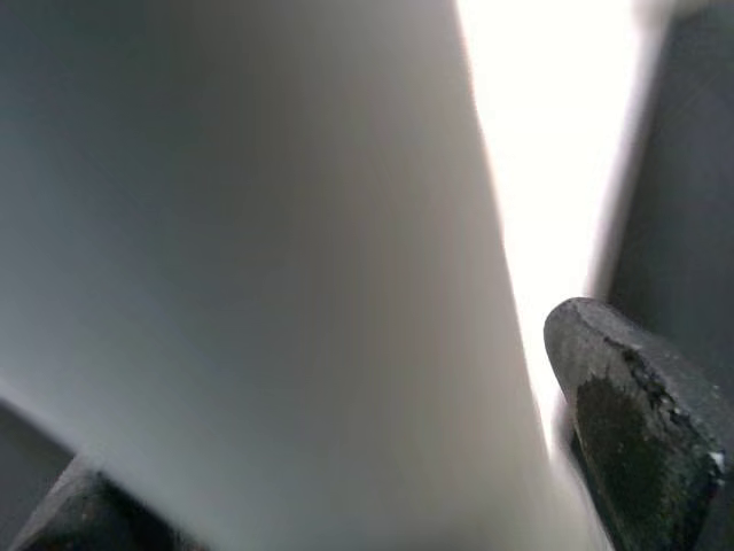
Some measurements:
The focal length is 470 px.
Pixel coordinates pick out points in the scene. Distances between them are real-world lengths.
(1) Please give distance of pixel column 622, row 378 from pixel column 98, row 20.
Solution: about 9.4 cm
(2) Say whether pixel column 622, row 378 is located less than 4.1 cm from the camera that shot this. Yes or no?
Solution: no
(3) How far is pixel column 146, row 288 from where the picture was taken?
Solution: about 7.2 cm
